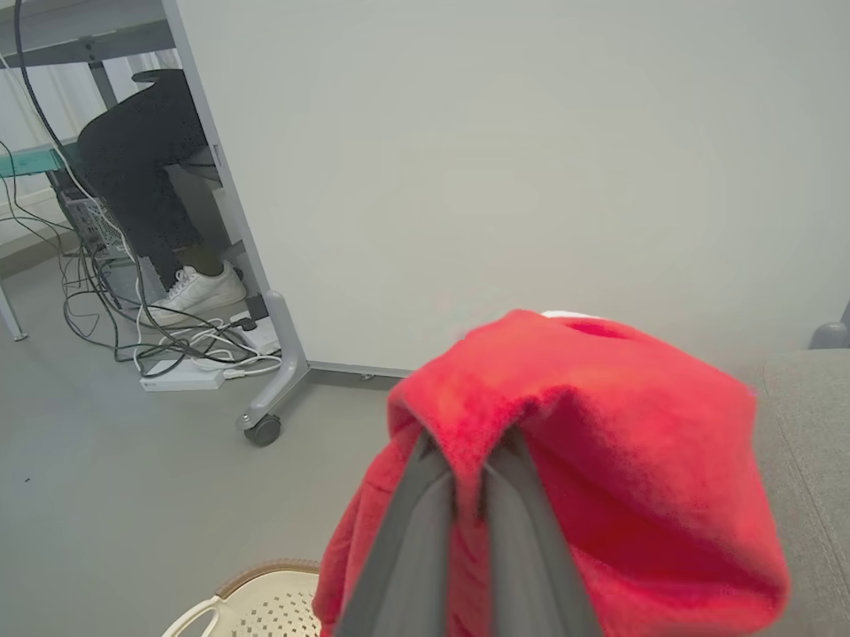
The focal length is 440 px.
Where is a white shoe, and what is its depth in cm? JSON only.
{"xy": [203, 293], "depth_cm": 137.5}
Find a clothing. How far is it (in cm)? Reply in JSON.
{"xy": [143, 135], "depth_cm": 116.1}
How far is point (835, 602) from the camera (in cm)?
23.6
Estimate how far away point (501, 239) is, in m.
0.687
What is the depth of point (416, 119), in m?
0.617
